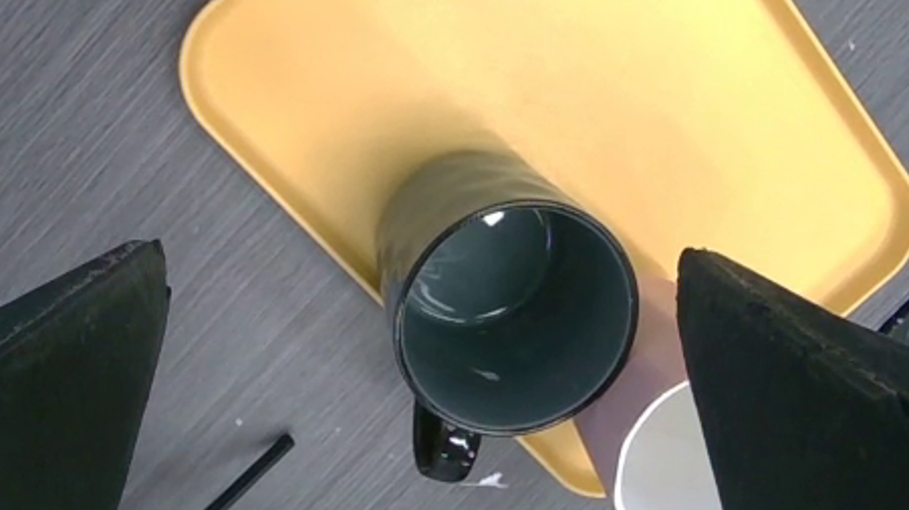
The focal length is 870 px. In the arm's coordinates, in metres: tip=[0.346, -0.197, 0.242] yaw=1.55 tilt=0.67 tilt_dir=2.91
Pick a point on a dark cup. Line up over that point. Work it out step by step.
Dark cup: pixel (506, 279)
Spot straight below the gripper: (339, 80)
Gap right in the image ≈ 0.072 m
Gap up in the image ≈ -0.090 m
Image right, in the arm's axes = (cos(yaw), sin(yaw)) = (cos(1.55), sin(1.55)) = (0.021, 1.000)
Image up, in the arm's axes = (-sin(yaw), cos(yaw)) = (-1.000, 0.021)
Move = gap right * image right + gap up * image up = 0.072 * (0.021, 1.000) + (-0.090) * (-1.000, 0.021) = (0.092, 0.070) m
New position = tip + move = (0.346, -0.197) + (0.092, 0.070) = (0.438, -0.127) m
Distance to move = sqrt(0.092^2 + 0.070^2) = 0.116 m
Already lined up (within 0.02 m)? 0.116 >= 0.02, so no
